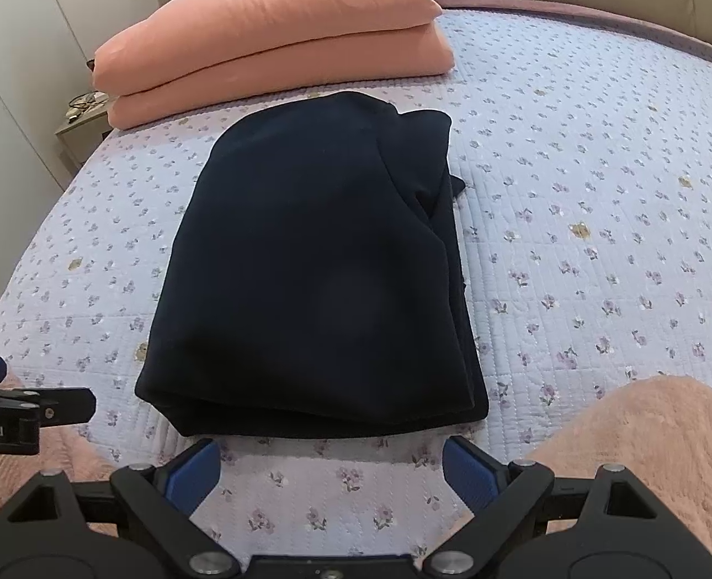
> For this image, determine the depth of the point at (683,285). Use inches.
Approximately 11.3 in.
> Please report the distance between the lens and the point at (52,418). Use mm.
Roughly 126 mm from the viewpoint.
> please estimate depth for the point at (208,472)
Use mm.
The depth is 105 mm.
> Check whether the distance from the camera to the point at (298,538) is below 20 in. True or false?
True.
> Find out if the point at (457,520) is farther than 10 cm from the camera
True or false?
True.
